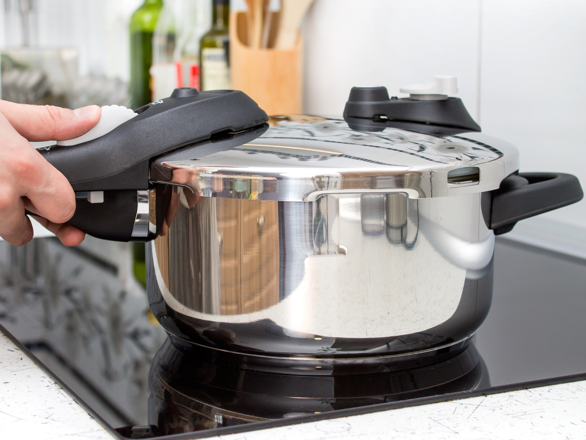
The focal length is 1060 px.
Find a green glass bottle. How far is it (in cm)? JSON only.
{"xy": [144, 37], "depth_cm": 154.6}
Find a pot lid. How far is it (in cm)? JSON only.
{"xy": [344, 162], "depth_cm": 65.0}
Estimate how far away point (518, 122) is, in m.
0.987
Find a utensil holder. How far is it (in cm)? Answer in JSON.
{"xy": [265, 71], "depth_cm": 119.8}
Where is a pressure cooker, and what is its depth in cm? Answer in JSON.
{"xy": [309, 219], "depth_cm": 65.1}
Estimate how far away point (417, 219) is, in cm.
66.0
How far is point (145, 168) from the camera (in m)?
0.687
